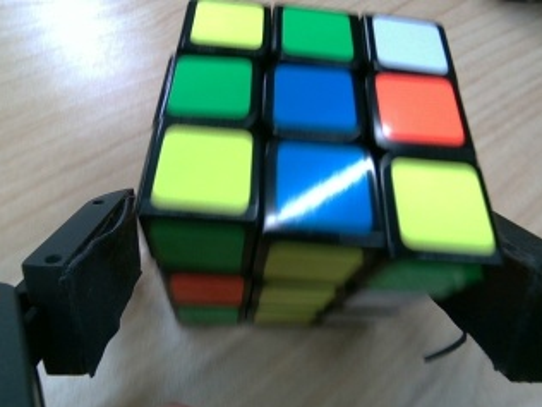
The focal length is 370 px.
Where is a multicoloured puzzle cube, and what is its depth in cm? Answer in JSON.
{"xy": [314, 203], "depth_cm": 5.7}
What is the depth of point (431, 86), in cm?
6.9
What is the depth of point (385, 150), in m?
0.06
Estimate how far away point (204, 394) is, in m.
0.09
